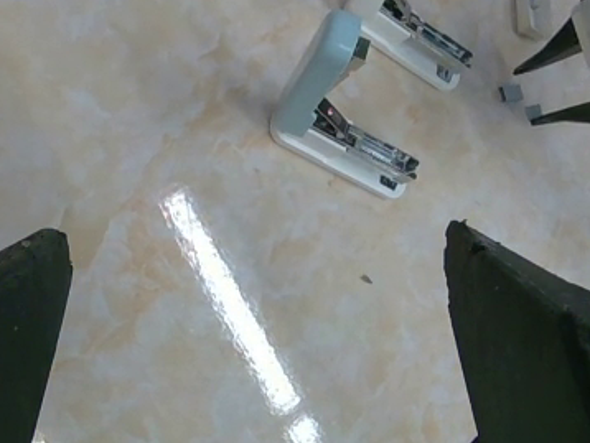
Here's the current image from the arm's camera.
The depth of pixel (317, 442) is 38.9 centimeters.
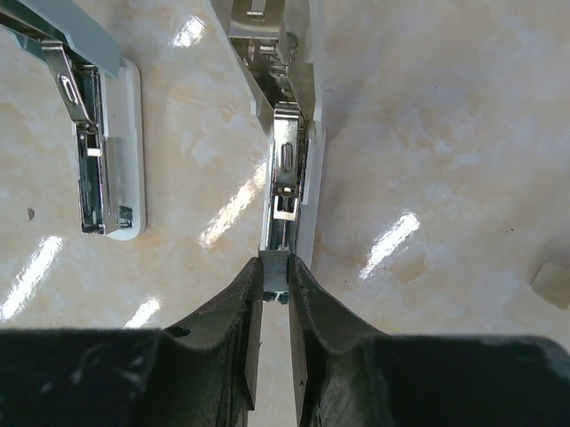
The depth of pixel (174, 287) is 22.5 centimeters.
